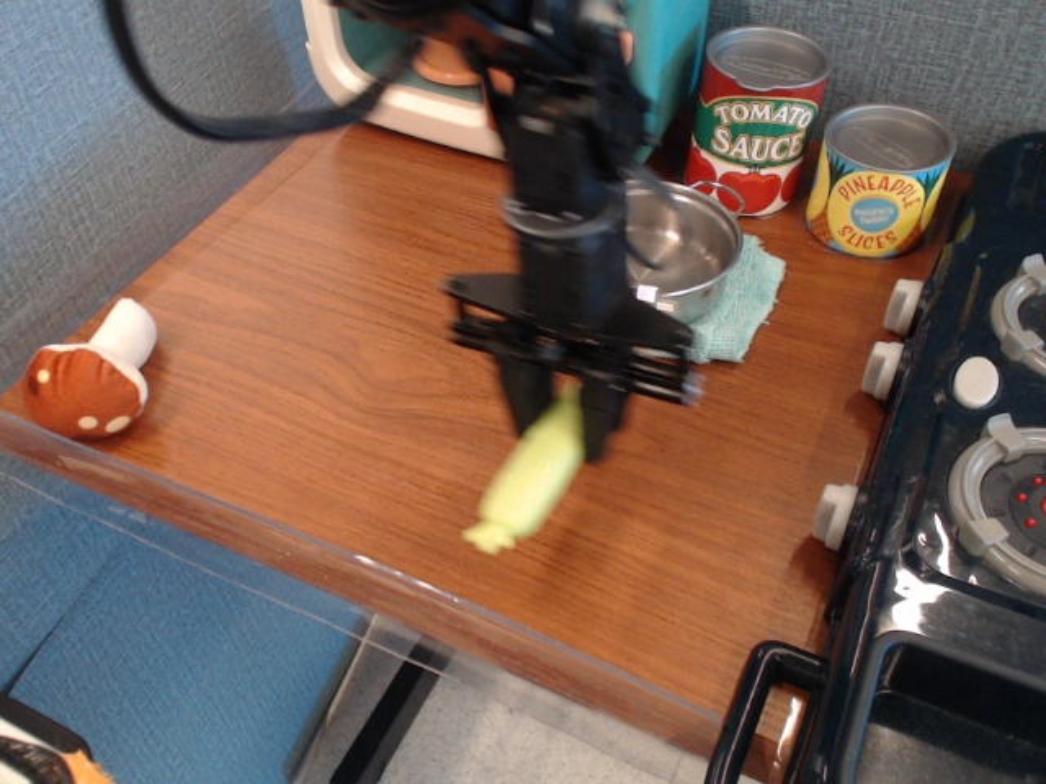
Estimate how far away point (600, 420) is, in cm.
38.5
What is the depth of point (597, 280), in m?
0.36
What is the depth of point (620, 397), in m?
0.38
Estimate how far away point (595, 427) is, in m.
0.39
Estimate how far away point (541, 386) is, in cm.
41.0
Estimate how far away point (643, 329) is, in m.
0.36
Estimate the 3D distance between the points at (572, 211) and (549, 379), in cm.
9.9
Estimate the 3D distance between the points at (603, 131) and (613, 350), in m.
0.09
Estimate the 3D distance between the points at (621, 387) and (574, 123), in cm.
10.7
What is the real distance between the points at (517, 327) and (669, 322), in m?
0.06
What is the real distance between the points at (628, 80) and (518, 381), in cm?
12.4
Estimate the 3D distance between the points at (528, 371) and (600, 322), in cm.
4.1
